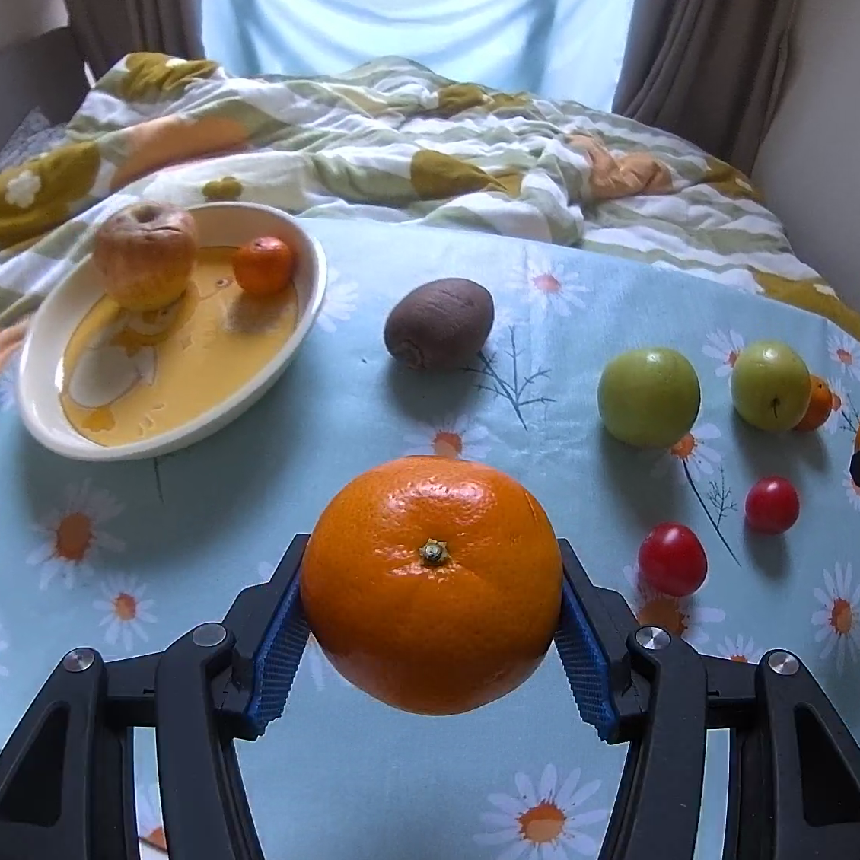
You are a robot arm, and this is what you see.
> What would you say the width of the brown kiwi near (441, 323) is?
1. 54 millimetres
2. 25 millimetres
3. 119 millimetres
1
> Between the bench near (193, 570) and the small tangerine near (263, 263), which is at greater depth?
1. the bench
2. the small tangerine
2
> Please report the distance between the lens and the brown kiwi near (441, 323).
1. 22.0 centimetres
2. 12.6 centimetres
1
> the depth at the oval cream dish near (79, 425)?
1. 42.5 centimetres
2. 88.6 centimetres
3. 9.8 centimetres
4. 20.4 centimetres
4
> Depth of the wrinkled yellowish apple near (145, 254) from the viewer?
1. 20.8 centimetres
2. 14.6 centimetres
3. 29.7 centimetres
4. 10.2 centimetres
1
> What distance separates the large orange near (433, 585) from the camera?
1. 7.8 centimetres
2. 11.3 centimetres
1
